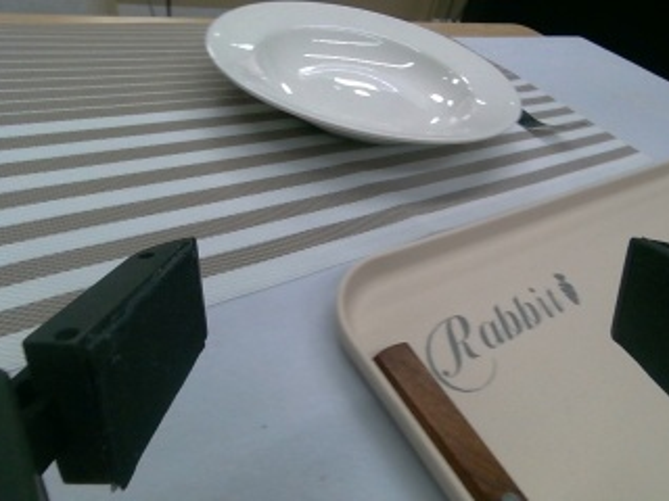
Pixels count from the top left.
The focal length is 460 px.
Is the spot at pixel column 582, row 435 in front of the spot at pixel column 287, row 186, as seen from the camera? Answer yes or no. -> Yes
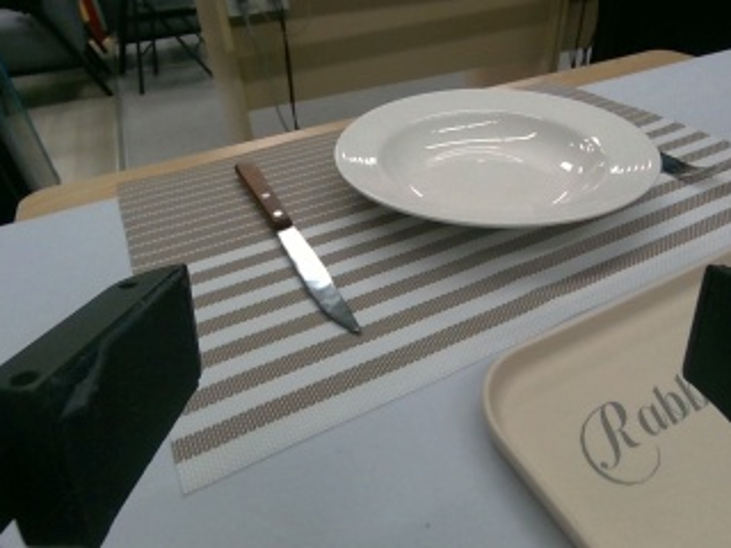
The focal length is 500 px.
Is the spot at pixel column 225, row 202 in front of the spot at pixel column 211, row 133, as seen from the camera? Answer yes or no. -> Yes
